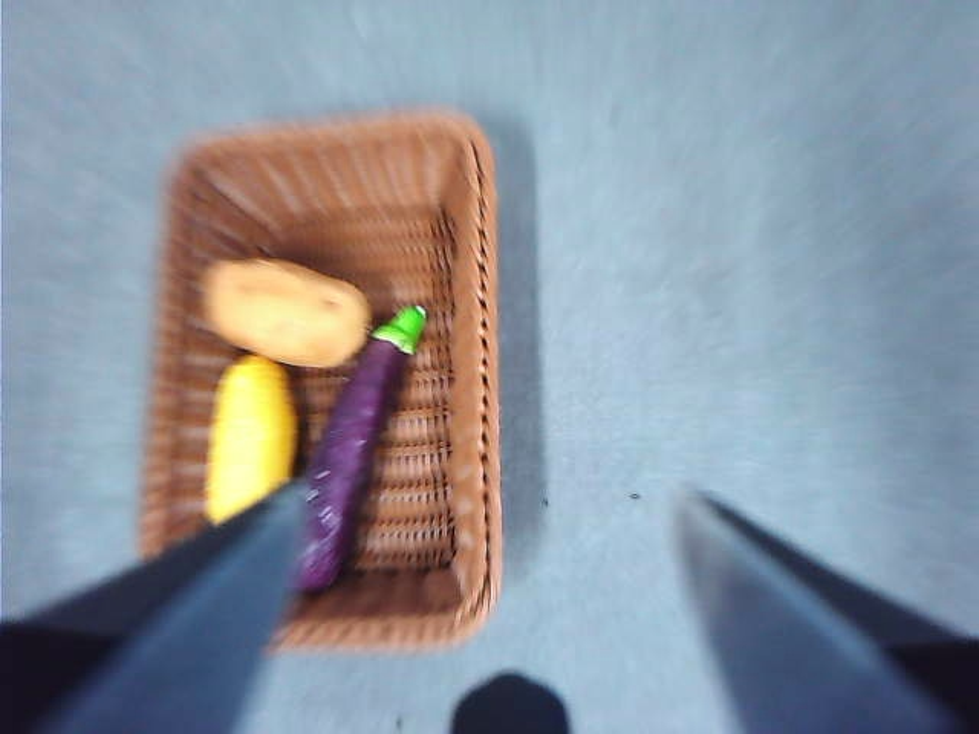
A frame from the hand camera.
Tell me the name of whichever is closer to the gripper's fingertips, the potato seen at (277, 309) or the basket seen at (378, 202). potato
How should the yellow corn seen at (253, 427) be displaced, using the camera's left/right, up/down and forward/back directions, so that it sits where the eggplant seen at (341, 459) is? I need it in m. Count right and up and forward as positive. [0.05, -0.02, -0.01]
